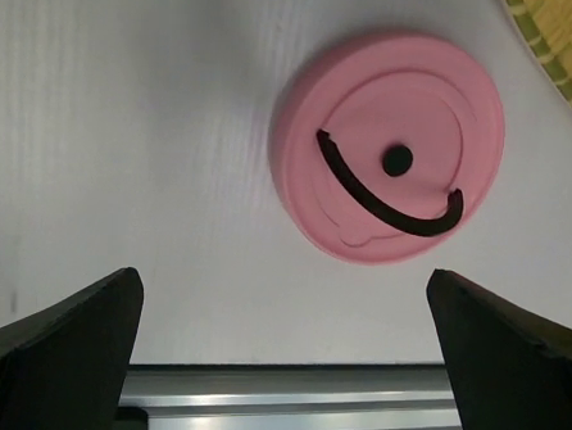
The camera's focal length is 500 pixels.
> Could you check which is nearer to the camera, the pink lid at <421, 112> or the spot at pixel <505, 378>? Tell me briefly.
Closer: the spot at pixel <505, 378>
> How far off is the spot at pixel <512, 163> from whoever took this picture? Tell me briefly.
Looks like 291 mm.
> How much distance separates the camera from the spot at pixel <359, 302>? Tell me briefly.
312 mm.
